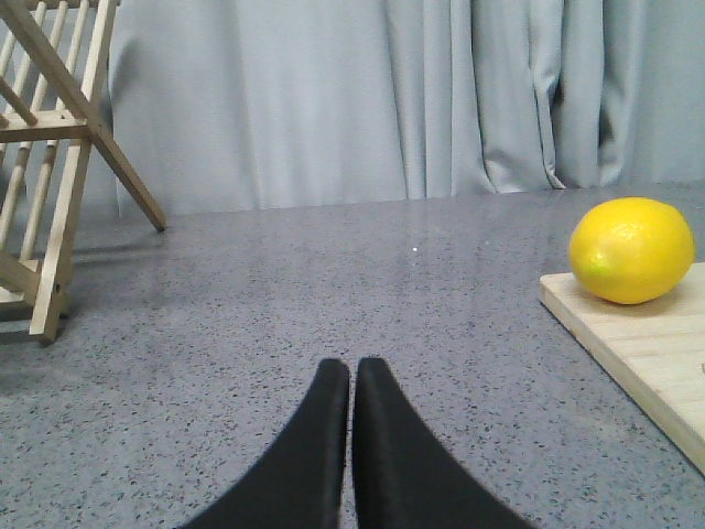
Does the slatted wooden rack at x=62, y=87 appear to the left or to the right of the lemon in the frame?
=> left
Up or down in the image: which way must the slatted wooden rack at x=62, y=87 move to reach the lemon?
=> down
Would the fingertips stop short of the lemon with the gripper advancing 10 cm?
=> yep
